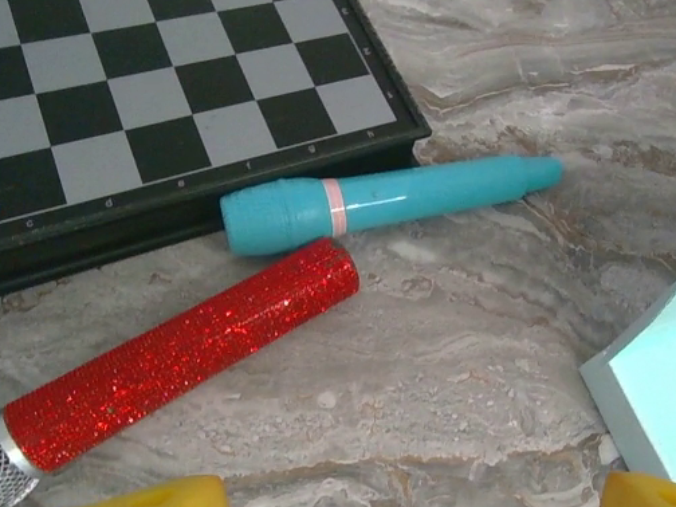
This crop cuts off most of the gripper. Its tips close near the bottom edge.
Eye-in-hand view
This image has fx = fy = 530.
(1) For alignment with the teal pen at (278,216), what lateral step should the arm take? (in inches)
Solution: left by 3.0
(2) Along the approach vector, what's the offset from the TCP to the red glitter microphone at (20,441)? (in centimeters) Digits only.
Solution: 11.7
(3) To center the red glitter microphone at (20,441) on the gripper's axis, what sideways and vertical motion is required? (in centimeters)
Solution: left by 17.8; down by 8.6
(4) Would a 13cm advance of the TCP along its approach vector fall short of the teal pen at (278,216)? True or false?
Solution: true
